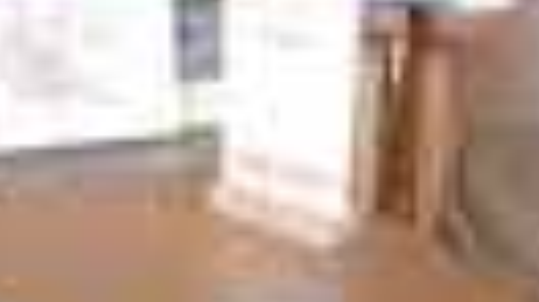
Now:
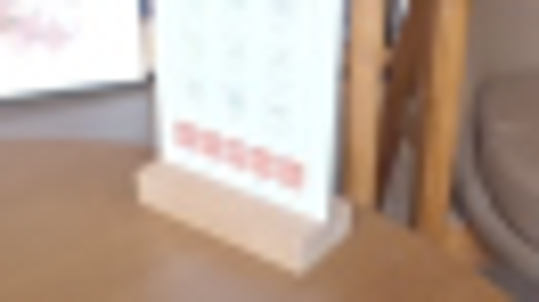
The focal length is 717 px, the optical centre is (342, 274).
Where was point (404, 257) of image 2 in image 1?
[398, 241]
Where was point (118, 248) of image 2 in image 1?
[199, 236]
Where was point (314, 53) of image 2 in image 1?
[337, 100]
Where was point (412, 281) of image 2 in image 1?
[404, 255]
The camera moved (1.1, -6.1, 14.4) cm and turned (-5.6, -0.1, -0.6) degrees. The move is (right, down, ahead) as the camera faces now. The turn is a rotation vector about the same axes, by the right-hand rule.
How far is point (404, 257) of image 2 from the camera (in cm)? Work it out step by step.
Same point in image 1: (398, 241)
Lens distortion: small
Corrected for the turn = (398, 241) rotated by (5.6, 0.1, 0.6) degrees = (401, 171)
Shift in y = 171 - 257 = -86 px
Pixels from centre = 171 - 274 = -103 px
Depth = (focal length · move down - pixels from centre · move ahead) / shift = (717 · (-6.1) - (-103) · 14.4) / (-86) = (-4373.7 - (-1483.2)) / (-86) = -2890.5 / (-86) = 33.6 cm
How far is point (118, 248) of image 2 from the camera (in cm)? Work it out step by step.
Same point in image 1: (199, 236)
Lens distortion: too large to triangulate
Depth by eye ≈ 32.6 cm
